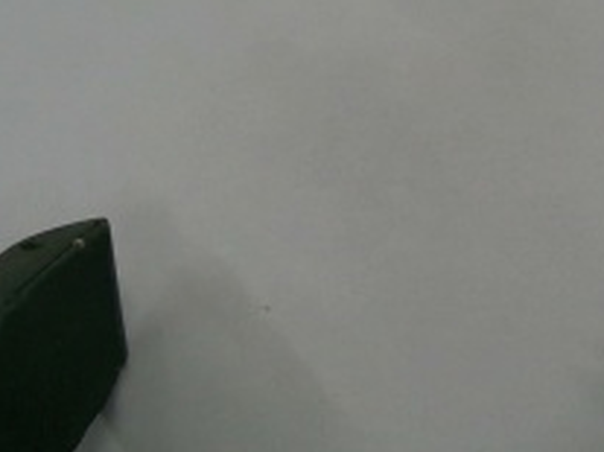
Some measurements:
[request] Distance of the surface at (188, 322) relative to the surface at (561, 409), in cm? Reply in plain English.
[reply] Looks like 5.7cm.
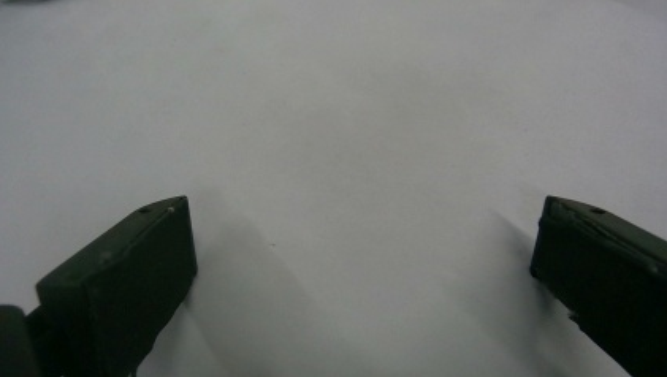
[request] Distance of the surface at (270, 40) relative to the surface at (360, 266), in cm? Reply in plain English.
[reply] Looks like 9.4cm.
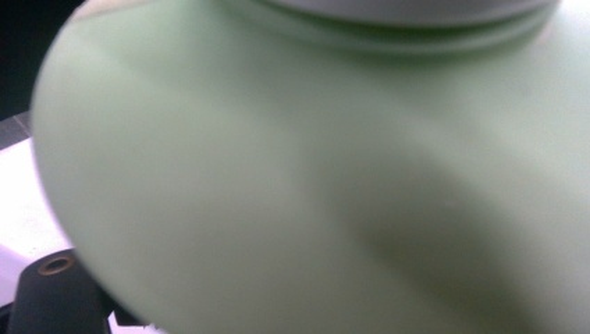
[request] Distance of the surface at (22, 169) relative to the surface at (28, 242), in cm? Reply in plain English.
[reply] Looks like 10.2cm.
